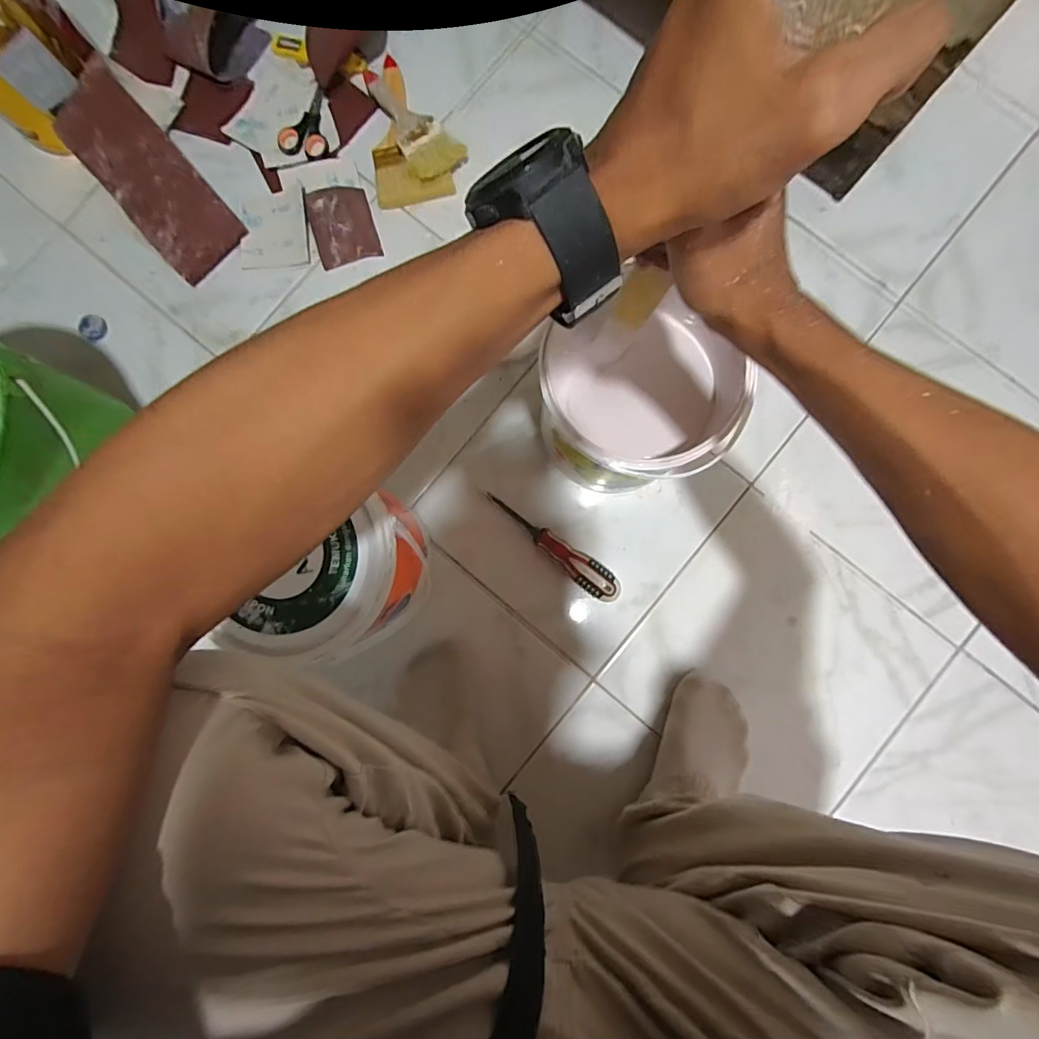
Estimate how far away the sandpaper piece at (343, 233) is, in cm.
62.0
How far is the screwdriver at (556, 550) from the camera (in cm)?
56.8
